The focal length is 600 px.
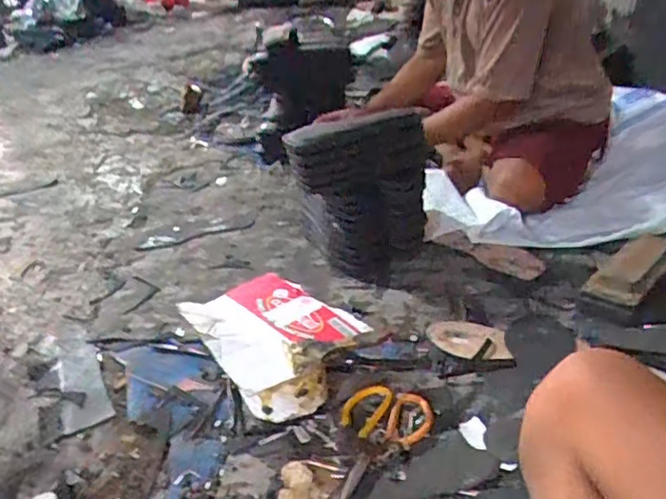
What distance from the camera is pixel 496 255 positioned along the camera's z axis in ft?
3.671

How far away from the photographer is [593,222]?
1193mm

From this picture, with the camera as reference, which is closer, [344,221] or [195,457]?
[195,457]

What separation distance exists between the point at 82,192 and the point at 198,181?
0.887 feet

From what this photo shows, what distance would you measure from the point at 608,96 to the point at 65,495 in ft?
5.372

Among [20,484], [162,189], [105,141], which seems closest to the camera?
[20,484]

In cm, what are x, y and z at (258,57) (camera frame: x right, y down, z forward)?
(-17.2, -44.1, 139.1)

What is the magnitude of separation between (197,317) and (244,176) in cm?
67.4

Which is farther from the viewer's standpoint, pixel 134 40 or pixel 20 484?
pixel 134 40

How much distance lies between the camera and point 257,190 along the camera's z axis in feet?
4.466

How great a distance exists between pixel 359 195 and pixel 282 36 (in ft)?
1.568

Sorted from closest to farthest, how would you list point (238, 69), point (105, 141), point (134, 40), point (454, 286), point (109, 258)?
point (454, 286) < point (109, 258) < point (105, 141) < point (238, 69) < point (134, 40)

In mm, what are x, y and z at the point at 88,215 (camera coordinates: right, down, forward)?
(-545, -75, 1346)

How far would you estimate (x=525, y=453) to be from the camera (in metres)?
0.455

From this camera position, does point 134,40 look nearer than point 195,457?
No

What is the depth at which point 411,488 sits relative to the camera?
718 millimetres

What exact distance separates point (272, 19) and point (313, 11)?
200mm

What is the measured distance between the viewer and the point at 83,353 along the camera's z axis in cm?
95.0

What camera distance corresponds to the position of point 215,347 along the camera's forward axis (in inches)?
30.79

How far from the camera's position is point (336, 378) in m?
0.869

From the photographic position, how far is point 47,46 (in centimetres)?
243.6

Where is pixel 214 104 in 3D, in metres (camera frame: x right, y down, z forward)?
(-0.376, -0.461, 1.921)

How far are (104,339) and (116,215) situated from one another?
0.425 meters
